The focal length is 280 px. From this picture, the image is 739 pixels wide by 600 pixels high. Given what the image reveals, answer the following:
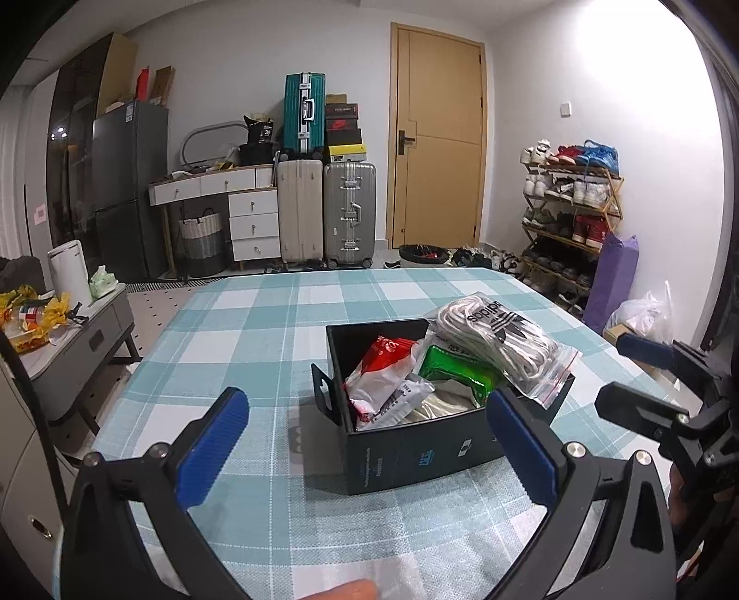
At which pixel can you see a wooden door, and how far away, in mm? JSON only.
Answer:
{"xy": [439, 139], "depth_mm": 2107}

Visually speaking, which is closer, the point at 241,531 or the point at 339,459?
the point at 241,531

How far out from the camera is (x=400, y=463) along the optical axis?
6.20 inches

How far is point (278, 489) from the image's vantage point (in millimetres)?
166

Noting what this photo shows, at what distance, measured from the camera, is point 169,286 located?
1673 mm

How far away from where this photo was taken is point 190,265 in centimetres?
176.7

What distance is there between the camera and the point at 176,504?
0.041m

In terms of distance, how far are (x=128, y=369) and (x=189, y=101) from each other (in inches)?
84.83

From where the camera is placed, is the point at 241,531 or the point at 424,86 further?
the point at 424,86

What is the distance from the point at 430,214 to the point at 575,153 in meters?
1.456

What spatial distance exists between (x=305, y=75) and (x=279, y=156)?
23.89 inches

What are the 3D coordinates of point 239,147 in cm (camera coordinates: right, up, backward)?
(-87.2, 107.4, -155.3)

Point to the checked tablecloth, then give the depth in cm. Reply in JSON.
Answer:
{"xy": [259, 323], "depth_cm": 38.4}

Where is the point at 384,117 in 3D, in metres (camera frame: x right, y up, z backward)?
(0.129, 1.555, -1.951)

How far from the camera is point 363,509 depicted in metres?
0.157

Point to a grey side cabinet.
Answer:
(79, 342)

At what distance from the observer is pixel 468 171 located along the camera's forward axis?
2282 millimetres

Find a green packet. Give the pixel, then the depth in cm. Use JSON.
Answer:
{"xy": [457, 369], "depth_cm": 19.8}

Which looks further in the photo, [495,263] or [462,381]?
[495,263]

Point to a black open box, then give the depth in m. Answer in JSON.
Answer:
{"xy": [416, 457], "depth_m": 0.158}

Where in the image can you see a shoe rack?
(568, 208)

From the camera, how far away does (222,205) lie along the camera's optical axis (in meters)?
1.842

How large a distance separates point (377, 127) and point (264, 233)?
1.256 m
